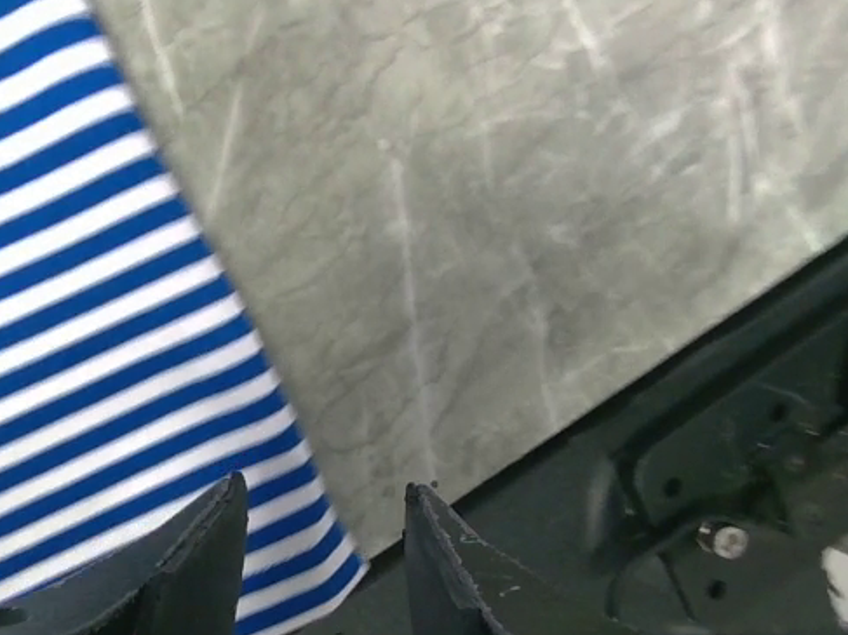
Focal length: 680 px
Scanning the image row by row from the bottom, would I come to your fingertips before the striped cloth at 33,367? yes
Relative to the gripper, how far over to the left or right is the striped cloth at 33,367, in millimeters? left 66
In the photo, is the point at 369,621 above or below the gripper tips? below
